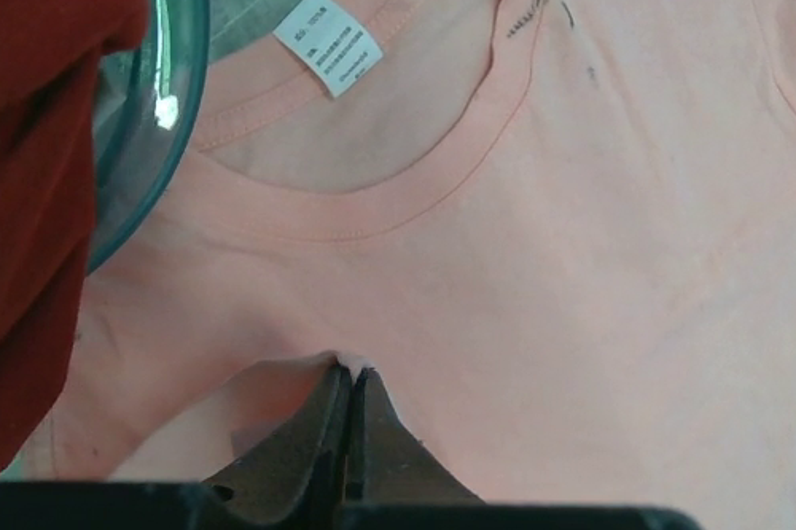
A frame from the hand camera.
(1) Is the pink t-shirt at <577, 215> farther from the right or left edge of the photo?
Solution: Left
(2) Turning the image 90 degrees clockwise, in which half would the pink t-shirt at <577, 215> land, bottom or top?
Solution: Bottom
